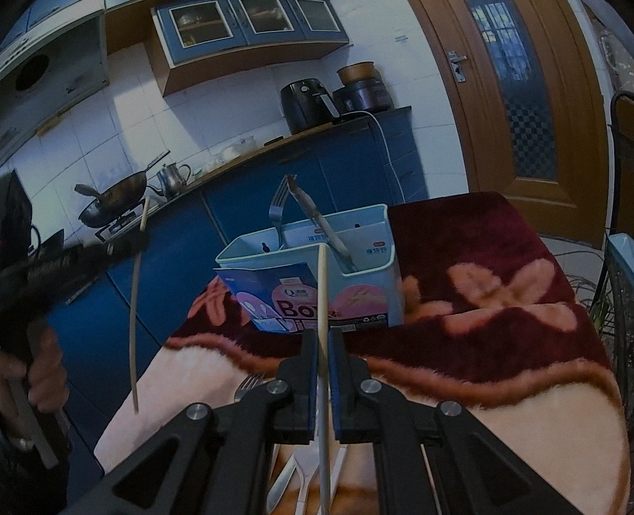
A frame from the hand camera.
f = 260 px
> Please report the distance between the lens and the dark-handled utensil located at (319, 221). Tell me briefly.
Maybe 27.0 centimetres.
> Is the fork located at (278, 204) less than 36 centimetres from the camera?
Yes
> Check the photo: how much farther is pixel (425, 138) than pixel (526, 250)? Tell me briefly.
That's about 108.2 centimetres.
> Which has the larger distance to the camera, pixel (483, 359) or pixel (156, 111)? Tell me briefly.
pixel (156, 111)
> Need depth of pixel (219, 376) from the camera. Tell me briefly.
Roughly 27.1 centimetres from the viewpoint.
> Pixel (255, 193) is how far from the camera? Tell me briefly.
Close to 85.3 centimetres.
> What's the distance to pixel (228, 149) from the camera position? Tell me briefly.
Pixel (228, 149) sits about 104.4 centimetres away.
